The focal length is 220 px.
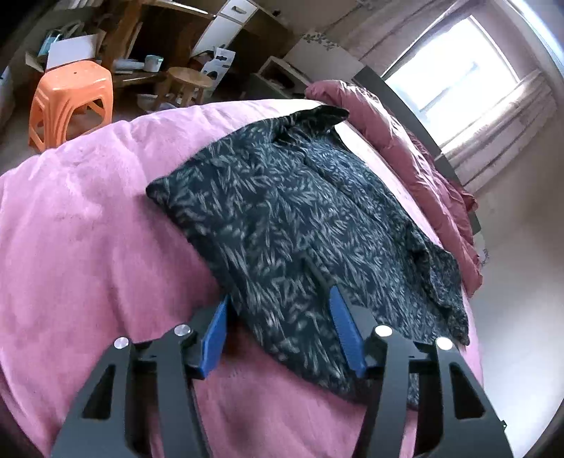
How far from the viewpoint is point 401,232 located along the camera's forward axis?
0.279 meters

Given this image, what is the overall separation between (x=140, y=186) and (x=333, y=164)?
0.237 meters

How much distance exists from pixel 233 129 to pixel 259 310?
195 millimetres

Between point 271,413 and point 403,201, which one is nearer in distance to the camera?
point 271,413

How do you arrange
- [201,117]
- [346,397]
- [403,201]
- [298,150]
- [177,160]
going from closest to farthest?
[346,397], [177,160], [201,117], [298,150], [403,201]

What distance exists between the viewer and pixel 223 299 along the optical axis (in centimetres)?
10.1

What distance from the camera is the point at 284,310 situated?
122 mm

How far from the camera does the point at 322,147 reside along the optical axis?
0.979 feet

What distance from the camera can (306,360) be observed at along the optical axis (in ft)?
0.363

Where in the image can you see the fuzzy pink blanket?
(88,246)

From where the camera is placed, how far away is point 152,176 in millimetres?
119

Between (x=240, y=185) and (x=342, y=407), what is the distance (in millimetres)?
167

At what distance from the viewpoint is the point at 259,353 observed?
10.6 centimetres

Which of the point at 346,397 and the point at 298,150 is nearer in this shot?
the point at 346,397

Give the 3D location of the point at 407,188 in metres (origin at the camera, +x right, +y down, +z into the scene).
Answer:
(0.596, -0.230, 0.887)

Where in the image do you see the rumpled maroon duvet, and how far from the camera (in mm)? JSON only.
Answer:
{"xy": [398, 140], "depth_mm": 849}

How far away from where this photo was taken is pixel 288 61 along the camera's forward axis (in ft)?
4.267

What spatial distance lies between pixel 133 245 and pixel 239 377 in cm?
8.6

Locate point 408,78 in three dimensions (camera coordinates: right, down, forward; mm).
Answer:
(1070, -1346, 1231)
